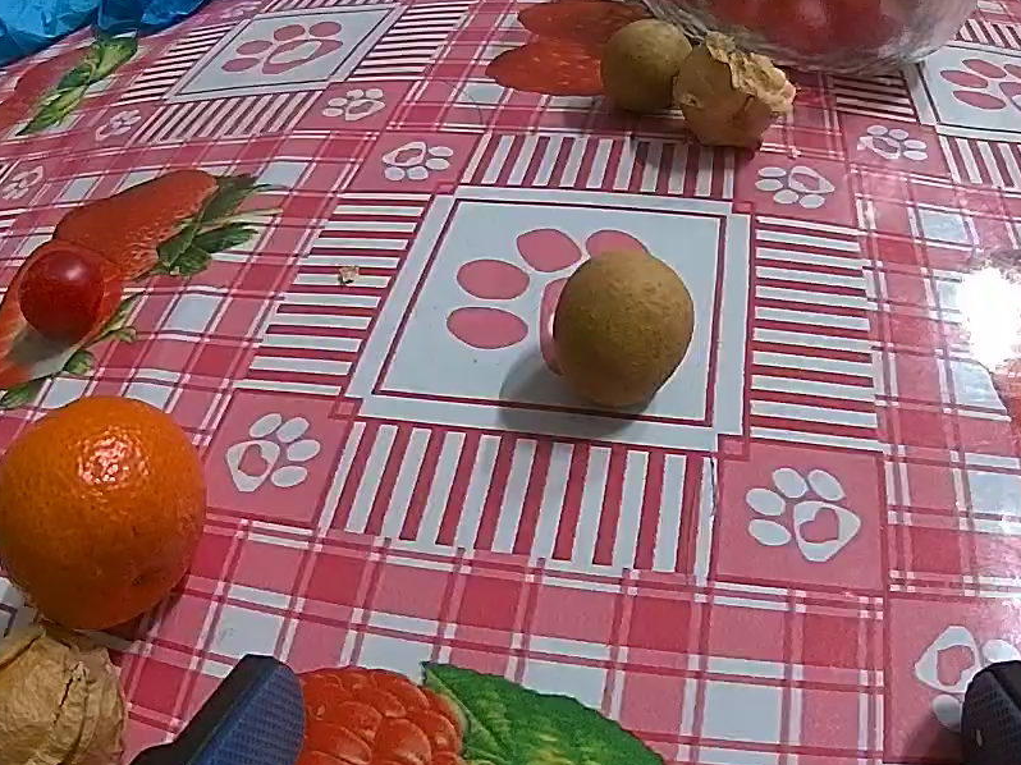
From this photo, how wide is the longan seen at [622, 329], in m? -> Approximately 0.027 m
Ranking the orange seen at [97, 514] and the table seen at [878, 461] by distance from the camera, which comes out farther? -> The table
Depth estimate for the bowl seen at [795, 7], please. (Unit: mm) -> Approximately 202 mm
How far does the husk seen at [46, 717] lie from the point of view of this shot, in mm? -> Approximately 87 mm
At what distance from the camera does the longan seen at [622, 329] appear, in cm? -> Approximately 13.1 cm
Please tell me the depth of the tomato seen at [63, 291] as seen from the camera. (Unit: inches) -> Approximately 5.9 in
